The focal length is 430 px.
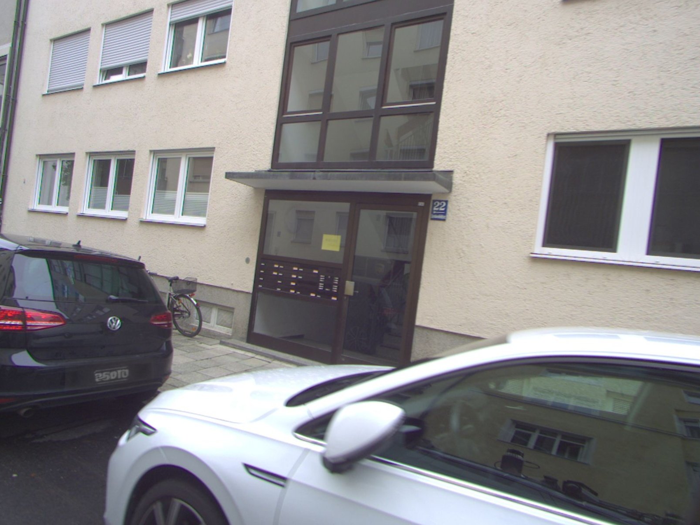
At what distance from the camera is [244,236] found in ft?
23.0

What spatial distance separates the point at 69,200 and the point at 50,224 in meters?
0.91

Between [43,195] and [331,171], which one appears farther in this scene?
[43,195]

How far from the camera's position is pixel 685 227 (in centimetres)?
427

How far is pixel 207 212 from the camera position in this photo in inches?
294

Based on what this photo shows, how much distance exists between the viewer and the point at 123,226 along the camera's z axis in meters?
8.62

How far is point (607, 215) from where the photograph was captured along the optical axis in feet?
15.0

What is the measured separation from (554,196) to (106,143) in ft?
28.5

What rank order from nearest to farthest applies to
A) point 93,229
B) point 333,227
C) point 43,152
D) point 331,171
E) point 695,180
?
1. point 695,180
2. point 331,171
3. point 333,227
4. point 93,229
5. point 43,152

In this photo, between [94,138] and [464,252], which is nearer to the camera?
[464,252]

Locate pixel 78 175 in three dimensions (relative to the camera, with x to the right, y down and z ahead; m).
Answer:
(-6.09, -1.87, 9.63)

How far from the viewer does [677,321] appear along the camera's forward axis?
4156mm

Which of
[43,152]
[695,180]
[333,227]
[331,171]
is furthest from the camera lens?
[43,152]

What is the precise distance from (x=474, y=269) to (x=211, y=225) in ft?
14.8

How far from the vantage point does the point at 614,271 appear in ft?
14.6

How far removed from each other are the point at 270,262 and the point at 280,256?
0.56m

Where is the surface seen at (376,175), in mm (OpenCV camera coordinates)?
(313, -994, 5153)

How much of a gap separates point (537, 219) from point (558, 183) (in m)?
0.43

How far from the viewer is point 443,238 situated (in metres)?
5.35

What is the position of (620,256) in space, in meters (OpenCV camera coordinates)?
(2.81, -0.06, 4.54)

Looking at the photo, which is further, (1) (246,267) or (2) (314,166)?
(1) (246,267)

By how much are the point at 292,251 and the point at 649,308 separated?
5.12 meters

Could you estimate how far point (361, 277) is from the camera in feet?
30.0
